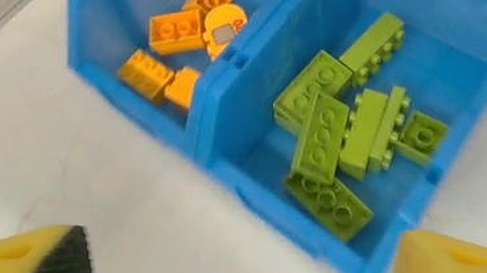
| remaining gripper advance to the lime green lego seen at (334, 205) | 230 mm |
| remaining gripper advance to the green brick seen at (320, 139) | 261 mm |
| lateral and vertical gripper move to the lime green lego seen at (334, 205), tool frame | right 71 mm, then down 194 mm |
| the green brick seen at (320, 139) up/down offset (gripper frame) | down 156 mm |
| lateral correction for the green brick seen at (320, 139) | right |
